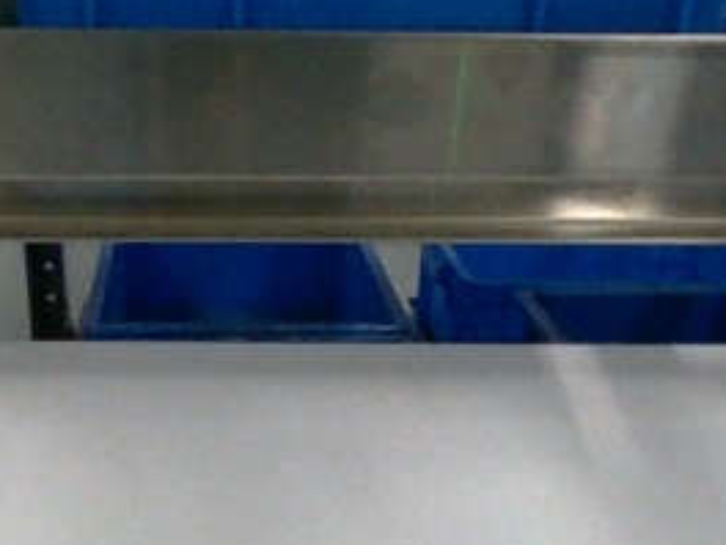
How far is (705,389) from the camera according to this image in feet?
1.998

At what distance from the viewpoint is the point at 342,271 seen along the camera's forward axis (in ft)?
5.254

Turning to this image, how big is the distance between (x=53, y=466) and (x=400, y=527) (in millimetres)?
164

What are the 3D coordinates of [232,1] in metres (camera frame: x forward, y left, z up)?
(0.506, 0.060, 0.123)

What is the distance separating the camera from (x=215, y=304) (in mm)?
1622

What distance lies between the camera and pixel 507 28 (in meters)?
0.529

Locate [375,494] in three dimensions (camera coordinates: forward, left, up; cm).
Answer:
(51.0, -0.5, -10.2)

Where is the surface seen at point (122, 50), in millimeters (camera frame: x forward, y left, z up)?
(490, 107, 99)

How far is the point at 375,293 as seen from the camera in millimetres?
1333

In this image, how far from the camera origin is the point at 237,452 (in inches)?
20.80

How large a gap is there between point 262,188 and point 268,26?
0.246ft

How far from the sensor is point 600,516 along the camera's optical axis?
51.0 cm

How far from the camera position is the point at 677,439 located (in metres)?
0.569

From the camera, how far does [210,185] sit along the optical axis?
0.524 metres
